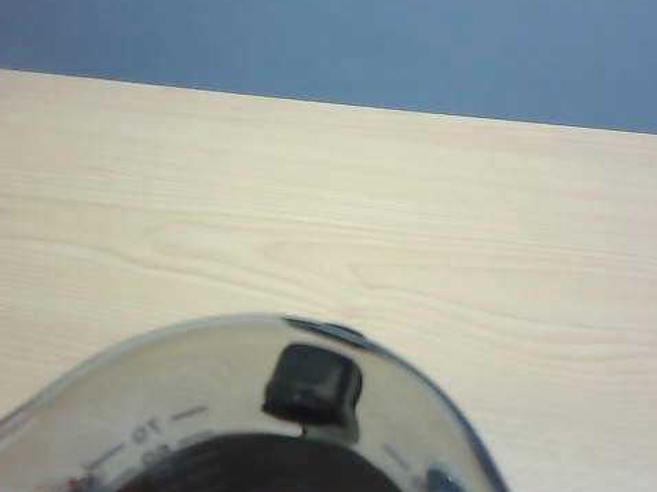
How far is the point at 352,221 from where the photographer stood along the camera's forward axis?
0.359 metres

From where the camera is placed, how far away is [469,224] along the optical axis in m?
0.360

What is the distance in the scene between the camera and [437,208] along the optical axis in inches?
14.65

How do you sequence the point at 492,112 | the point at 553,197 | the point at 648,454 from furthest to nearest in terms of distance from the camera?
1. the point at 492,112
2. the point at 553,197
3. the point at 648,454

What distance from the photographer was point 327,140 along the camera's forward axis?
1.432ft

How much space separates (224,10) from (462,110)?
0.191m

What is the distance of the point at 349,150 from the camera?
42.5 cm

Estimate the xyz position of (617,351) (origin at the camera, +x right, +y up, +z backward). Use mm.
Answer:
(131, -48, -285)

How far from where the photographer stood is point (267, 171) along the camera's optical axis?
1.315ft

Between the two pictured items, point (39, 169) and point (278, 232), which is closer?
point (278, 232)

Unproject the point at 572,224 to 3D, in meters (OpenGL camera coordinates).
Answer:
(0.141, 0.012, -0.364)

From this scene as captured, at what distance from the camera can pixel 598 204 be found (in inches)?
15.06

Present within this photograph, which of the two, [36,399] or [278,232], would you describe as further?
[278,232]

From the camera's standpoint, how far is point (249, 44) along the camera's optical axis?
0.466 metres

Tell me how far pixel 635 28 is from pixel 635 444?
29.4 cm

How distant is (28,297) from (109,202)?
0.279 ft

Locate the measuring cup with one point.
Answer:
(223,444)

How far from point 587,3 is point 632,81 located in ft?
0.229
